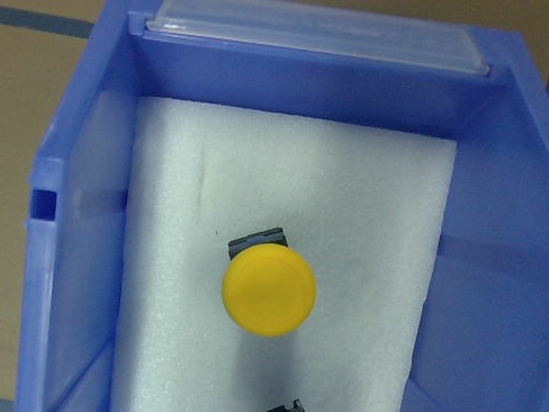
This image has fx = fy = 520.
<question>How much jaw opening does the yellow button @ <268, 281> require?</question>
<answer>Approximately 3.8 centimetres</answer>
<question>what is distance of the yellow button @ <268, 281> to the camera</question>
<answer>Approximately 21.0 centimetres</answer>
